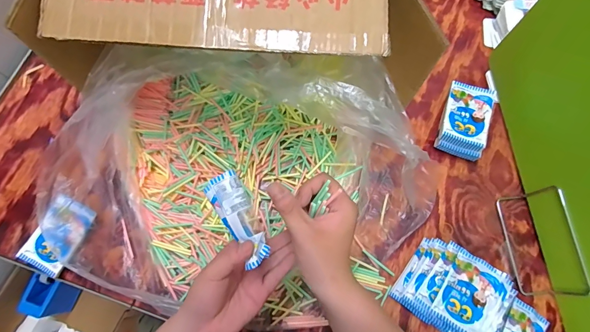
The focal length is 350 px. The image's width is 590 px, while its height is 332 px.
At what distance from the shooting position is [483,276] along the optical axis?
0.48 m

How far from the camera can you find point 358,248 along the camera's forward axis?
52.7 cm

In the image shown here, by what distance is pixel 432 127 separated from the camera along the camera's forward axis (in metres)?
0.59

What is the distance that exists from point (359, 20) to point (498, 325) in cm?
43.4

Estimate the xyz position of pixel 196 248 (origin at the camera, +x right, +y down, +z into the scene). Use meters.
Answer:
(-0.148, 0.124, 0.519)

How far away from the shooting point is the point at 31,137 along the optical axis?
1.938 ft

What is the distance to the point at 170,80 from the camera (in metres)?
0.56

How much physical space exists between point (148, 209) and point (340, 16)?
390mm

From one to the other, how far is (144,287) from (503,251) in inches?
21.48

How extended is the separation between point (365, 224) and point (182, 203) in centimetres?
28.8

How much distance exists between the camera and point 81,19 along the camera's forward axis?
1.225ft

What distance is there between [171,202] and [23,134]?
304mm

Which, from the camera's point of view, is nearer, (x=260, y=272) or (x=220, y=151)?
(x=260, y=272)

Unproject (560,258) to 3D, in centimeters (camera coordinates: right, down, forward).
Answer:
(37.4, 13.0, 48.7)

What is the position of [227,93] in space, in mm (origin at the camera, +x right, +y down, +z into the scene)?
(-110, -117, 560)

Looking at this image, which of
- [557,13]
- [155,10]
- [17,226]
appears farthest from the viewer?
[17,226]

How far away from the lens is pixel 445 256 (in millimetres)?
498

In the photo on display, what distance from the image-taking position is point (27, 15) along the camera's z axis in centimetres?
36.5

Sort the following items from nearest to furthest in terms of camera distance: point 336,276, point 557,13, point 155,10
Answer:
point 336,276 < point 155,10 < point 557,13

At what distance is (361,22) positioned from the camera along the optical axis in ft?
1.22

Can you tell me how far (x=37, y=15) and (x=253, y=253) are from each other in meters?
0.34

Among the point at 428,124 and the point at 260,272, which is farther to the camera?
the point at 428,124

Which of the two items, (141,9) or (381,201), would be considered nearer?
(141,9)
